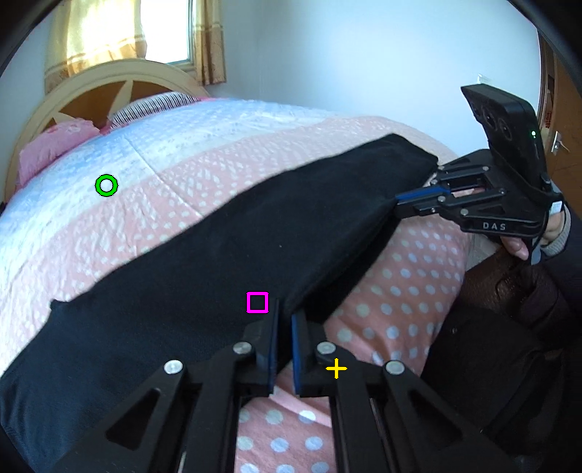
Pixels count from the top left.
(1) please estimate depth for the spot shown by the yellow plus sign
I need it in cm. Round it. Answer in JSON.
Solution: {"estimate_cm": 7}
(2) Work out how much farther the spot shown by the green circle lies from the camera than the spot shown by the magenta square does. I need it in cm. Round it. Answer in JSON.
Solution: {"estimate_cm": 17}
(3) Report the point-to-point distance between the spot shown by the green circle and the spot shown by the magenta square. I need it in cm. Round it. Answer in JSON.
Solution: {"estimate_cm": 40}
